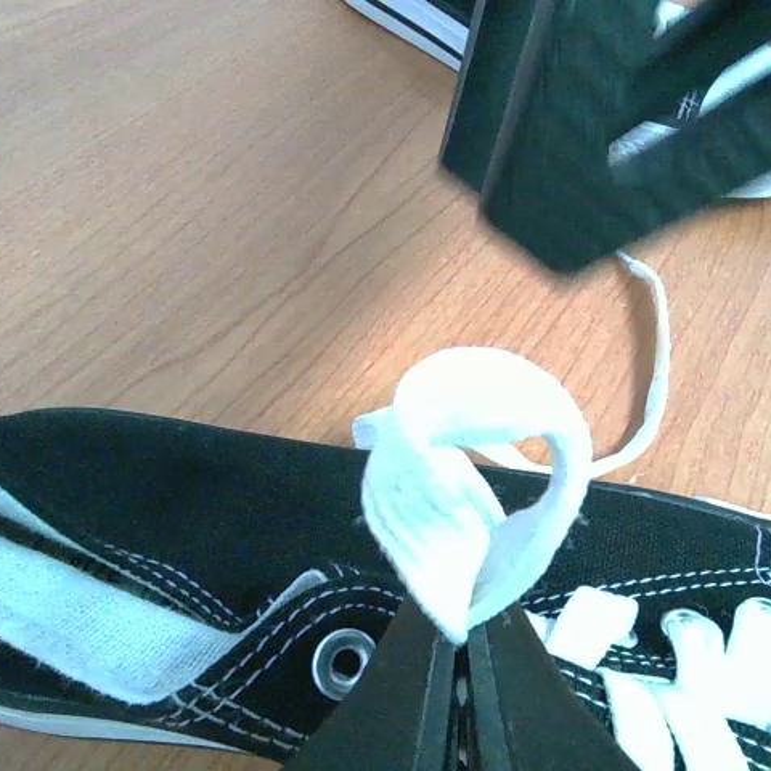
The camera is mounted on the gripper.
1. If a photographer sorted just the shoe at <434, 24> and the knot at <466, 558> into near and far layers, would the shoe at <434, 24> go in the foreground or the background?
the background
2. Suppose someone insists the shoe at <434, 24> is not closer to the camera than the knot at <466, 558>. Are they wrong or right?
right
